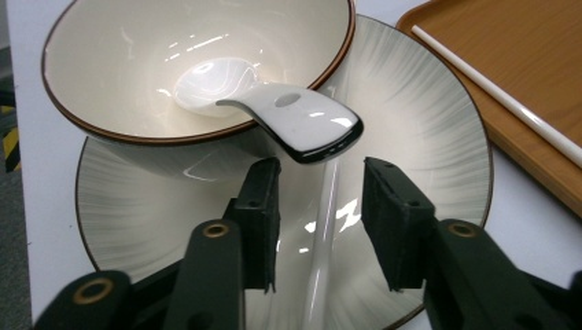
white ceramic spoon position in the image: (x=302, y=124)
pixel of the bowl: (x=103, y=83)
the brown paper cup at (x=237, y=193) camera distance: No brown paper cup in view.
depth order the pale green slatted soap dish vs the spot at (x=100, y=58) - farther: Not in frame.
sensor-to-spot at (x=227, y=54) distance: 15.8 centimeters.
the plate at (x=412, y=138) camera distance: 15.1 centimeters.
